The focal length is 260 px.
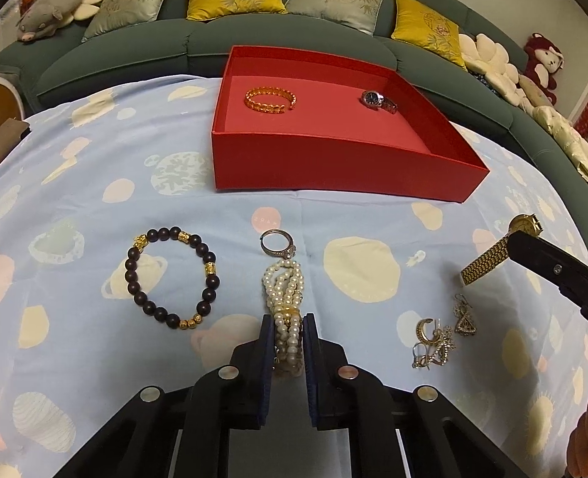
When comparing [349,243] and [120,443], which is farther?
[349,243]

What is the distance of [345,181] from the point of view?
18.7 centimetres

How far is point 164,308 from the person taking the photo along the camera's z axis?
0.405 feet

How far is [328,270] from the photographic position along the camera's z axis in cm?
15.7

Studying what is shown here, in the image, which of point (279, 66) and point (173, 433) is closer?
point (173, 433)

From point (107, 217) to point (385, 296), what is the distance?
20.2cm

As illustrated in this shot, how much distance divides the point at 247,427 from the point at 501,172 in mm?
458

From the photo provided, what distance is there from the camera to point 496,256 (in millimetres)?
131

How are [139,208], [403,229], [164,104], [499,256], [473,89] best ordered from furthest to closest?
[473,89]
[164,104]
[403,229]
[139,208]
[499,256]

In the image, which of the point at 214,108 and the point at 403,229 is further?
the point at 214,108

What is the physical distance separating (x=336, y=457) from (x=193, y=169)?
21.7 cm

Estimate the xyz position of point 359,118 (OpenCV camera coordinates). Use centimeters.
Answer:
(7.9, -14.5, 28.0)

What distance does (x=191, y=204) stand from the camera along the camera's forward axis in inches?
6.55

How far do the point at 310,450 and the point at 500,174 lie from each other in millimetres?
435

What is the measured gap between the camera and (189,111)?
9.28 inches

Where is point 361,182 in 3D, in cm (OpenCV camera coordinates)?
(5.1, -4.4, 18.9)

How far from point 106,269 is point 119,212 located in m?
0.047

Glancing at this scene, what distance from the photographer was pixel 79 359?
96 millimetres

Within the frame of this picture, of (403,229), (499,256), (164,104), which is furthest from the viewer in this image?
(164,104)

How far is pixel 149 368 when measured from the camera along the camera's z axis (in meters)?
0.106

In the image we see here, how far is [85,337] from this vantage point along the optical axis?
0.104 meters

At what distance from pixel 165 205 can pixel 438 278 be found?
0.204 meters

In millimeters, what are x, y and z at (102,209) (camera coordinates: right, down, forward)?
(-145, -26, 155)
